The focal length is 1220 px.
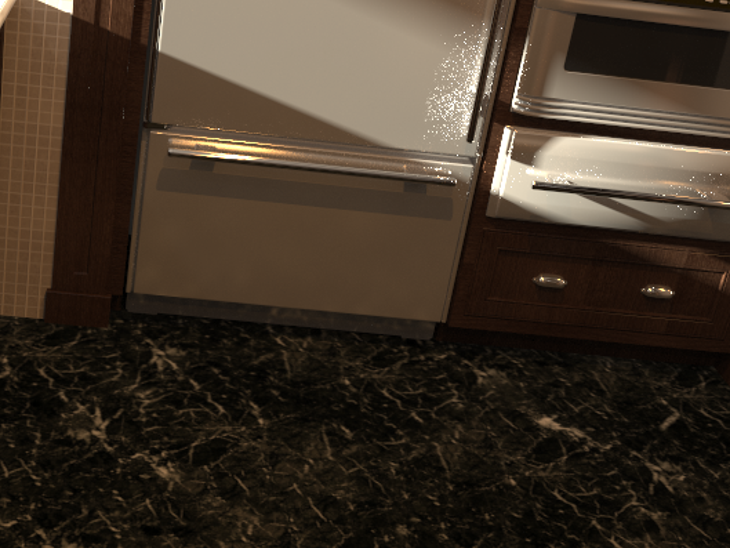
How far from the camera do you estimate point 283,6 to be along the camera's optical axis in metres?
3.06

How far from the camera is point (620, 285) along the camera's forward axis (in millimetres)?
3540

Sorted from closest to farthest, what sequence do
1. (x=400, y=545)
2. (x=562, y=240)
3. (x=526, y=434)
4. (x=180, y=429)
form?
(x=400, y=545) < (x=180, y=429) < (x=526, y=434) < (x=562, y=240)

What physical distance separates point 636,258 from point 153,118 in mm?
1400

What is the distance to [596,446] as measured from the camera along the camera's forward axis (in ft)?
10.6

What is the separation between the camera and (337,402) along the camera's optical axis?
10.5 feet

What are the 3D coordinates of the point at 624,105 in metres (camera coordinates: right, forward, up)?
(0.67, 3.28, 0.44)

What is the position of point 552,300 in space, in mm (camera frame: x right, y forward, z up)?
(526, 3530, -73)

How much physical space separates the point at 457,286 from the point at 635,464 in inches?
26.6

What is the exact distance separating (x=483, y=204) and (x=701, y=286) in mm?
696

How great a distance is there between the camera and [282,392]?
3.19m

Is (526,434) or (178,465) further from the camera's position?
(526,434)

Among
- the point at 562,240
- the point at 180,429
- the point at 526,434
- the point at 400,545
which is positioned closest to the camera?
the point at 400,545

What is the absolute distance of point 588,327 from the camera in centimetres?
358

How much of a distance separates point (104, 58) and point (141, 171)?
0.33 m

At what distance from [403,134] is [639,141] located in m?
0.63

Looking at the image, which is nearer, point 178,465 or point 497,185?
point 178,465

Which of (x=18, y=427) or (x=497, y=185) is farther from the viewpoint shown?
(x=497, y=185)

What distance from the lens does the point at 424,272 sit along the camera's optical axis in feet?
11.2

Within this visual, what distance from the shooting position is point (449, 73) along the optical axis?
3195mm

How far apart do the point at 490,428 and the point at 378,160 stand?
0.76 m

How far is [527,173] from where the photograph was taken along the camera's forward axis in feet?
10.9

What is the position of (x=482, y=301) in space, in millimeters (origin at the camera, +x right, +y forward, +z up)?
(326, 3490, -77)
